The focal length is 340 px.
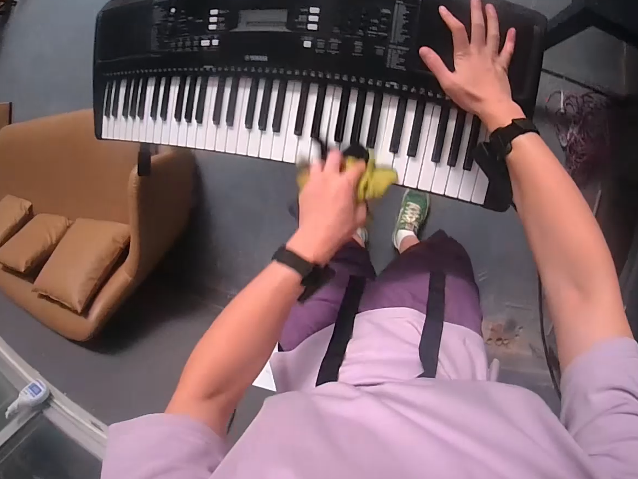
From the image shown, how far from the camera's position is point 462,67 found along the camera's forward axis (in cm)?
38.8

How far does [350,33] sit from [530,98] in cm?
29.4

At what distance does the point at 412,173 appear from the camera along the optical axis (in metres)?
0.521

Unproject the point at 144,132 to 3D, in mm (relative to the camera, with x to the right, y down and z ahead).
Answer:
(-381, -231, 632)

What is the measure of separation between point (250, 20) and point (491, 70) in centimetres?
39.4

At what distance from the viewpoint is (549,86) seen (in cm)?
114.7

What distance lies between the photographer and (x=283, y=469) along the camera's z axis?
0.219 m

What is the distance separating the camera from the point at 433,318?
51.3cm

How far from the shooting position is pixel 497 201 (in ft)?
1.605

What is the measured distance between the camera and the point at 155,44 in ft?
1.766

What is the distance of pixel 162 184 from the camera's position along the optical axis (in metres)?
1.356

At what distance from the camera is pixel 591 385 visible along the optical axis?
0.583ft

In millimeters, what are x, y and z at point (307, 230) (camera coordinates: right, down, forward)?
(-15, -12, 448)

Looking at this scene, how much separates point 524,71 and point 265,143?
1.456 feet

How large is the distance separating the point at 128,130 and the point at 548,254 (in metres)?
0.798

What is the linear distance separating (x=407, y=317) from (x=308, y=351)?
17.1 cm

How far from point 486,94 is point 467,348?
1.226ft

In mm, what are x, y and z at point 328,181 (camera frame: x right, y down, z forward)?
(13, -80, 465)
